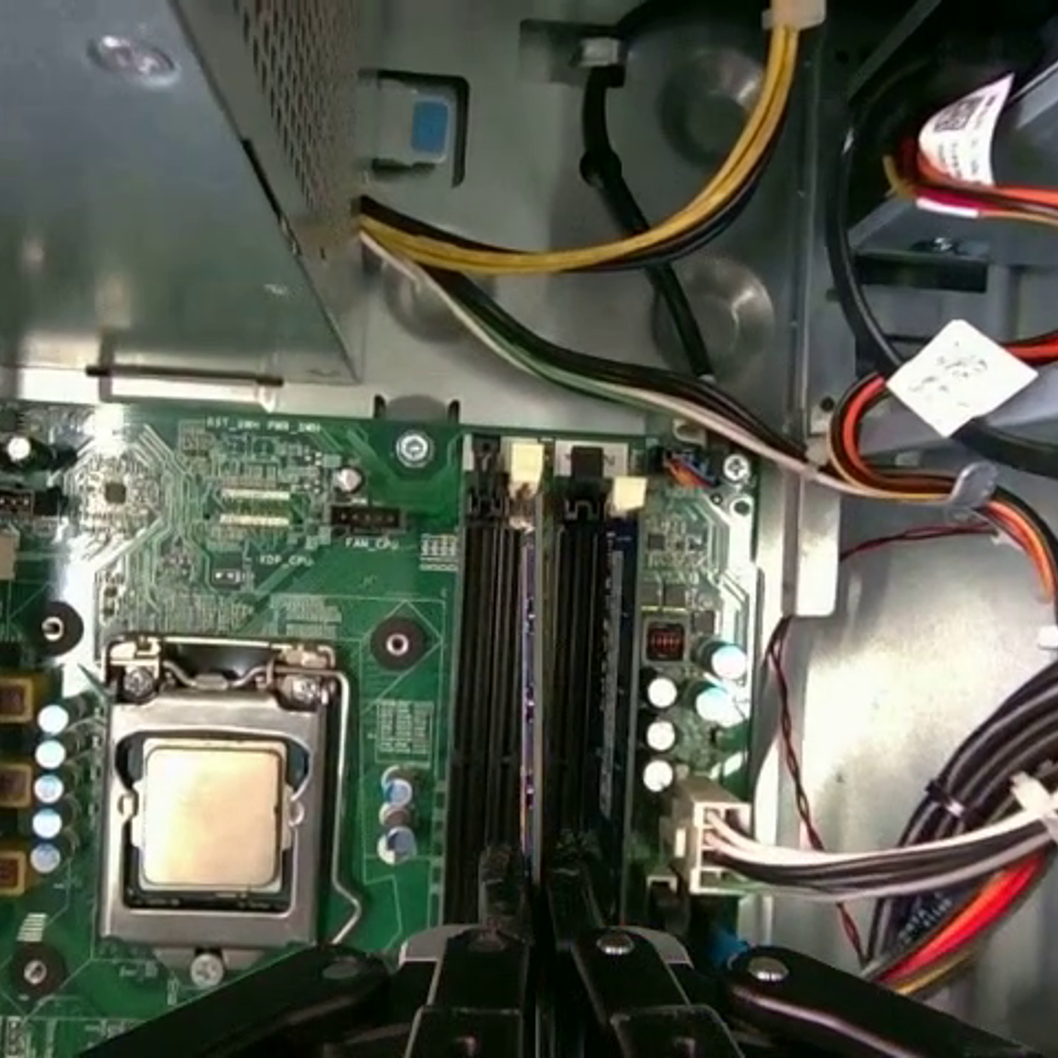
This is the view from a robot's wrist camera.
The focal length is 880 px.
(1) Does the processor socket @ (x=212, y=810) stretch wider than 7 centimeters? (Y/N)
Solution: N.
